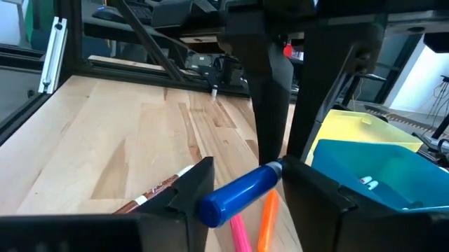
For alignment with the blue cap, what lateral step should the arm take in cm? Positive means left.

0.7

